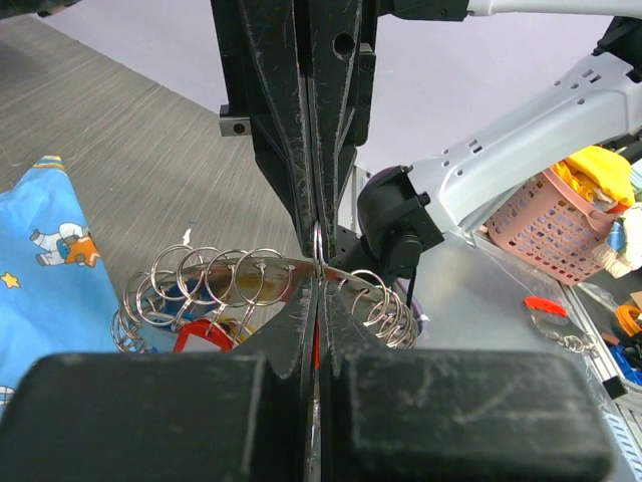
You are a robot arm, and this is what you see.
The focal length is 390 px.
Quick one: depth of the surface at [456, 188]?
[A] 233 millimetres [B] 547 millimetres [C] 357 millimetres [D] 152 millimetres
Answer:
[C] 357 millimetres
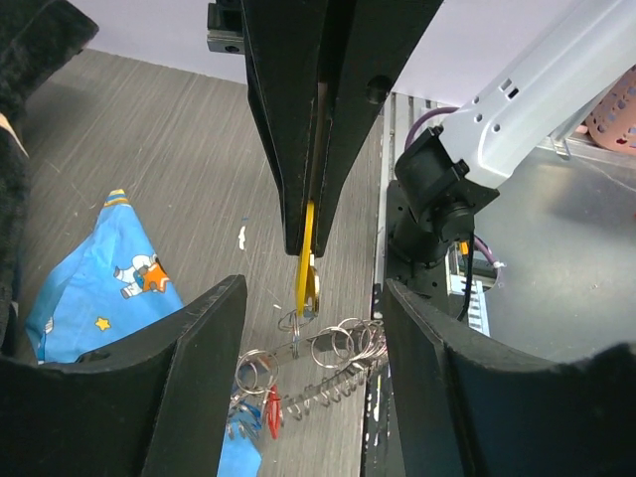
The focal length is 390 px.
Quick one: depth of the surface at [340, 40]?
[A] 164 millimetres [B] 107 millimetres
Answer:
[B] 107 millimetres
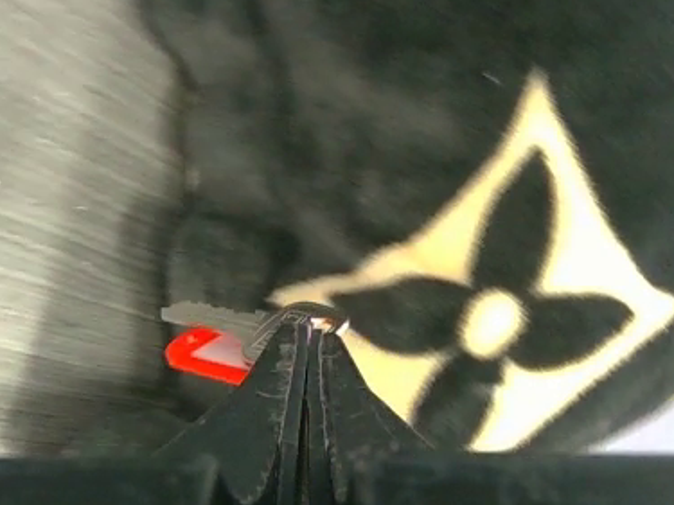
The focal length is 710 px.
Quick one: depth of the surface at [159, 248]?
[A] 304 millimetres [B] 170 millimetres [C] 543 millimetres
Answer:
[A] 304 millimetres
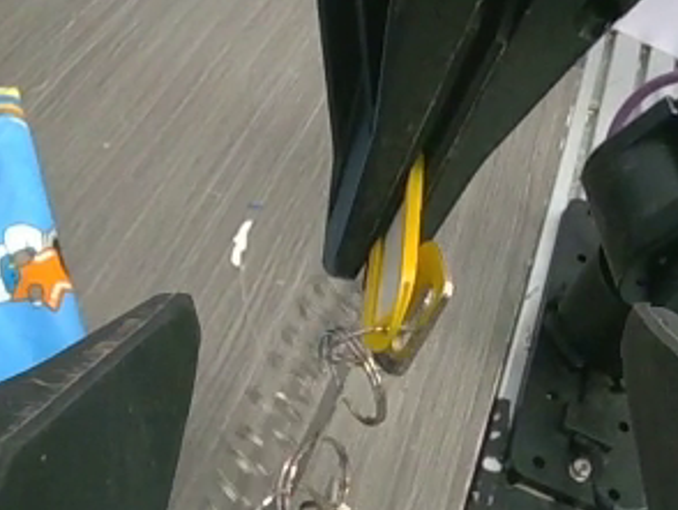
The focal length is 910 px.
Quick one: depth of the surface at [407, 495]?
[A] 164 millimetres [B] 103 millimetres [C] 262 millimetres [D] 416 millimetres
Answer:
[D] 416 millimetres
